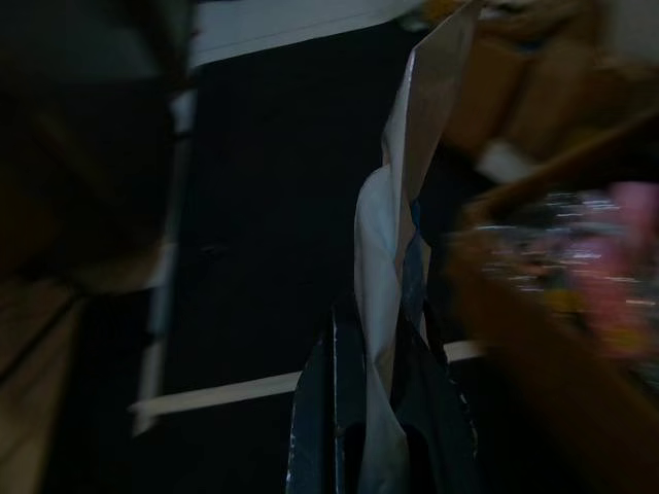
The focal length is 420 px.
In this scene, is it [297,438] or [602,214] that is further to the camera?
[602,214]

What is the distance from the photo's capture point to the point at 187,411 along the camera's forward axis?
0.82m

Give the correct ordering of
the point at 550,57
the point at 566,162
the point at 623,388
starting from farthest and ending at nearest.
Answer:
the point at 550,57 > the point at 566,162 > the point at 623,388

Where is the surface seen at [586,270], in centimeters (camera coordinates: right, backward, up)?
(27.5, -45.0, -3.2)

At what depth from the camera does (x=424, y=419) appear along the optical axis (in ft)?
0.21

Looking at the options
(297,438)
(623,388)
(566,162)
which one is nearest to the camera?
(297,438)

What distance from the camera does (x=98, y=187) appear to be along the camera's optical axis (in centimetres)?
88.3

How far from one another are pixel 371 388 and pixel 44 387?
3.528 ft

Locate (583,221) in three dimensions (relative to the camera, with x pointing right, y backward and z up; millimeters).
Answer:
(298, -493, 23)

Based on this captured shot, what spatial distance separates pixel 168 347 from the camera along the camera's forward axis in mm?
906

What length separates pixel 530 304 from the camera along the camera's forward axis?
0.51 metres

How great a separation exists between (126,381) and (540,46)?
111.1 centimetres

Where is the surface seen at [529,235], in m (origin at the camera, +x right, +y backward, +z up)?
(0.243, -0.511, 0.007)

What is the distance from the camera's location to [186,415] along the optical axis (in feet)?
2.67

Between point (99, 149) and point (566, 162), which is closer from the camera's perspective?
point (566, 162)

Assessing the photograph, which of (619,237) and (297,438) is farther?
(619,237)

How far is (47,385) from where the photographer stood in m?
0.90

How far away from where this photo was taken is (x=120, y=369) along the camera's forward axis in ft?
2.93

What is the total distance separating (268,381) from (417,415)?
0.81 metres

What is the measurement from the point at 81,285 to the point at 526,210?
2.696ft

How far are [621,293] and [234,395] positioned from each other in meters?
0.67

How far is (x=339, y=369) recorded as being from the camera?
7.2 centimetres

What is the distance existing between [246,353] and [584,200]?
666mm
